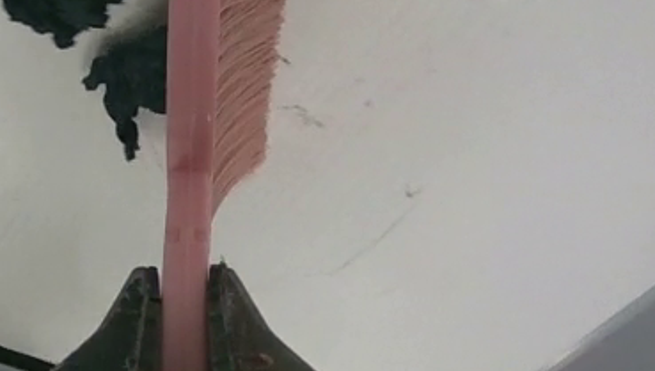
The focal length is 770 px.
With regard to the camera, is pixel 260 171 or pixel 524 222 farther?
pixel 524 222

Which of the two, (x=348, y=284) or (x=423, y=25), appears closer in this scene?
(x=423, y=25)

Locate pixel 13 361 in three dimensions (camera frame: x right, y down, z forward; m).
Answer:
(-0.145, 0.081, 0.335)

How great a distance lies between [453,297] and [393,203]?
0.068 m

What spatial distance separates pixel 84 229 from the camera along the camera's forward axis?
0.950 ft

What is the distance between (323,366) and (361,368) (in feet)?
0.061

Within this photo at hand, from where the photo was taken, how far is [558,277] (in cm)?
36.3

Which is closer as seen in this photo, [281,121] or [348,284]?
[281,121]

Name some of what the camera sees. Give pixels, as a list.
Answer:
- pink brush (231, 25)

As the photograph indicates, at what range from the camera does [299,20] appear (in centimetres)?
25.3

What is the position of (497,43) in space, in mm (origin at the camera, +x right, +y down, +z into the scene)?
(56, -48, 276)

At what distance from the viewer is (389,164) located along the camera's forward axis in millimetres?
300

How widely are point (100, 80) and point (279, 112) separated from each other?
0.065 meters

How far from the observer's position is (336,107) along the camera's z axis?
0.913ft

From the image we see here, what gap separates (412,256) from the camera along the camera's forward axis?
1.101 feet

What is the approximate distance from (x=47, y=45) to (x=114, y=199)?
2.72 inches

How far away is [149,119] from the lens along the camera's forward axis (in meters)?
0.263

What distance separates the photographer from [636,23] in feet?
0.929
